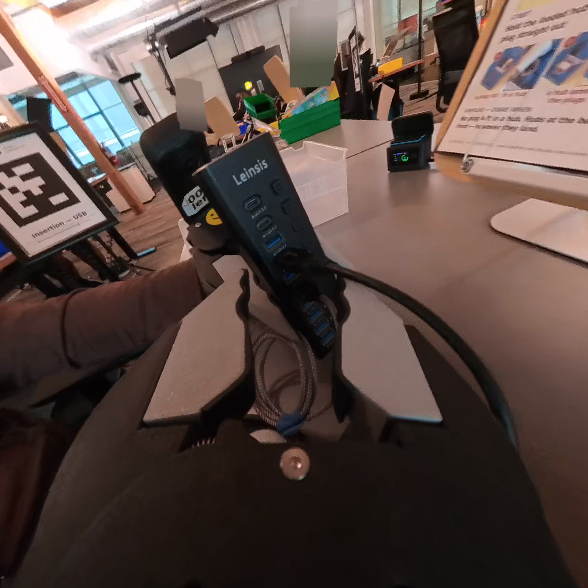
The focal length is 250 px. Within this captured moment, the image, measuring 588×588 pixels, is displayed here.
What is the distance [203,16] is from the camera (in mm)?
1250

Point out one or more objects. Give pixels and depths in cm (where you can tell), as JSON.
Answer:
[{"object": "framed marker sign", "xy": [38, 197], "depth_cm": 65.4}, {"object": "grey table", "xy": [445, 254], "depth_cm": 28.9}, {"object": "braided cable", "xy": [286, 366]}, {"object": "black plug", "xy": [300, 259], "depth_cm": 13.6}, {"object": "clear plastic box", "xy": [318, 178]}]

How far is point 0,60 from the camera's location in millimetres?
4202

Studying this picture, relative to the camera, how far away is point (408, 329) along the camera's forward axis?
3.57 inches

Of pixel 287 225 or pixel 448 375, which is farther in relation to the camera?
pixel 287 225

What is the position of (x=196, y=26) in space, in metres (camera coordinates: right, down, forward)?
(-0.494, -1.353, 1.249)

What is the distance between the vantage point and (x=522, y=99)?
0.208 metres

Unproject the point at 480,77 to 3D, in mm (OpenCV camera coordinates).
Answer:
(183, -212, 242)

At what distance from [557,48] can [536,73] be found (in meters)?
0.015

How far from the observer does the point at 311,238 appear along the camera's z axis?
0.490ft

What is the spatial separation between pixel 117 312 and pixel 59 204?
59.2 centimetres

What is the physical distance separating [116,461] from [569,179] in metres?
0.280

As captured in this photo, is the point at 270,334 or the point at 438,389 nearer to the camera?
the point at 438,389

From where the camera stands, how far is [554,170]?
0.187 meters

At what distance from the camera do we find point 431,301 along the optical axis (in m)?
0.244

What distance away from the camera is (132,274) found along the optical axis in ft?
8.647

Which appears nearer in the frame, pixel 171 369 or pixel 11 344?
pixel 171 369

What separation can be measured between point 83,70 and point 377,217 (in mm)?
7301
